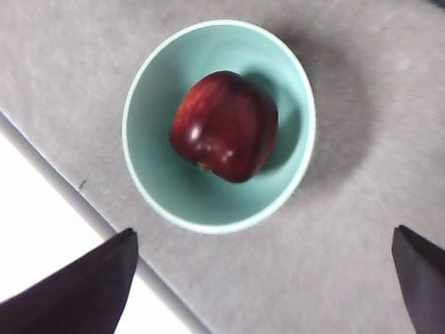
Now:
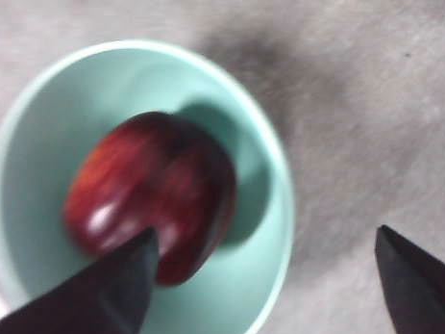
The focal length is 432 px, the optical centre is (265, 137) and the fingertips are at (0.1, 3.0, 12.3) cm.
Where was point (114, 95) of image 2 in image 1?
[197, 71]
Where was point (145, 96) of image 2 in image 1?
[217, 67]
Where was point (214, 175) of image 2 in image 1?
[263, 105]
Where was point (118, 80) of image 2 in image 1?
[200, 58]
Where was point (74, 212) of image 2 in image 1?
[176, 128]
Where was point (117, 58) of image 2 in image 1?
[199, 40]
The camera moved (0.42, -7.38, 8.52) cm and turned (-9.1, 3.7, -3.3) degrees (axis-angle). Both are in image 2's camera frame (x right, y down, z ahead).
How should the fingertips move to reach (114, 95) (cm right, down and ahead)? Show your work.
In image 1: (197, 71)
Lens distortion: small
Without the rotation = (197, 71) rotated by (9.1, -3.7, 3.3) degrees = (171, -8)
Parallax in y = -8 - 95 = -103 px
Pixels from centre = -8 - 137 = -145 px
Depth = (focal length * move down - pixels from centre * move ahead) / parallax = (432 * (-7.38) - (-145) * 8.52) / (-103) = (-3188.16 - (-1235.4)) / (-103) = -1952.76 / (-103) = 19.0 cm
Right of the camera = (x - centre x) * depth / focal length = (114 - 265) * 19.0 / 432 = -6.6 cm
Down from the camera = (y - centre y) * depth / focal length = (95 - 137) * 19.0 / 432 = -1.8 cm
Offset = (right, down, depth) - fingertips = (-6.6, -1.8, 19.0) - (0.1, 3.0, 12.3) = (-6.7, -4.8, 6.7) cm
If I closed now, would that point be between the fingertips? no
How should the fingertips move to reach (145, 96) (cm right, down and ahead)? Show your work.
In image 1: (217, 67)
Lens distortion: small
Without the rotation = (217, 67) rotated by (9.1, -3.7, 3.3) degrees = (192, -11)
Parallax in y = -11 - 96 = -107 px
Pixels from centre = -11 - 137 = -148 px
Depth = (focal length * move down - pixels from centre * move ahead) / parallax = (432 * (-7.38) - (-148) * 8.52) / (-107) = (-3188.16 - (-1260.96)) / (-107) = -1927.2 / (-107) = 18.0 cm
Right of the camera = (x - centre x) * depth / focal length = (145 - 265) * 18.0 / 432 = -5.0 cm
Down from the camera = (y - centre y) * depth / focal length = (96 - 137) * 18.0 / 432 = -1.7 cm
Offset = (right, down, depth) - fingertips = (-5.0, -1.7, 18.0) - (0.1, 3.0, 12.3) = (-5.1, -4.7, 5.7) cm
If I closed now, would that point be between the fingertips? no
